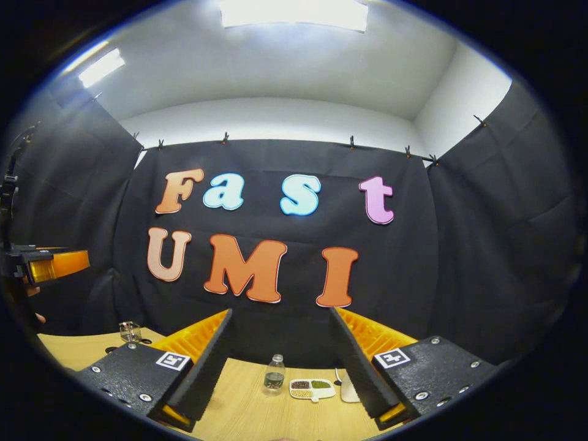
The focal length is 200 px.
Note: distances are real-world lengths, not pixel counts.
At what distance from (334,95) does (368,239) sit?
212.6 cm

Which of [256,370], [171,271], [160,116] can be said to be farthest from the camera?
[160,116]

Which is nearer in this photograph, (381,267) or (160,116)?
(381,267)

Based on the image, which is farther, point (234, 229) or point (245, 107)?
point (245, 107)

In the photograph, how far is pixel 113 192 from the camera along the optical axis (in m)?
0.763

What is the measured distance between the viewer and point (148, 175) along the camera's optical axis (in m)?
0.875

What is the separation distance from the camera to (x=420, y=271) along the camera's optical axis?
0.691 m

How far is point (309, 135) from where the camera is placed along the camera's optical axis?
1.841 metres

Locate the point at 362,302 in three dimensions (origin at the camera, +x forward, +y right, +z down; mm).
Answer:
(686, 281, 366)

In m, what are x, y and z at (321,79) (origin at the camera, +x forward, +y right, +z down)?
(1.637, 0.352, -1.796)

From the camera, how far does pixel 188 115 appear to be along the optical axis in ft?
6.129

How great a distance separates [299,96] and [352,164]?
1830 millimetres

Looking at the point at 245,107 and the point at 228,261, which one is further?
the point at 245,107

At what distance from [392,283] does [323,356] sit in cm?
46.5

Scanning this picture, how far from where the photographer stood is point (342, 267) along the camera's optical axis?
2.387 feet

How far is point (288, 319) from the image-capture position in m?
0.687

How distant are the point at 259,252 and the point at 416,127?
2504 millimetres

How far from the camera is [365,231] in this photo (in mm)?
765

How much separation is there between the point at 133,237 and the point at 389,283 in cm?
126.0

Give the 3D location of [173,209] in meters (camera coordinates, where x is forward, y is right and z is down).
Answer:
(0.809, -0.572, -0.065)

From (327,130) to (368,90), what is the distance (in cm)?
83.6

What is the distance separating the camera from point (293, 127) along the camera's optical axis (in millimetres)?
1864

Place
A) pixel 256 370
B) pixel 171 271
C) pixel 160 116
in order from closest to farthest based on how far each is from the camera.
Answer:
1. pixel 256 370
2. pixel 171 271
3. pixel 160 116
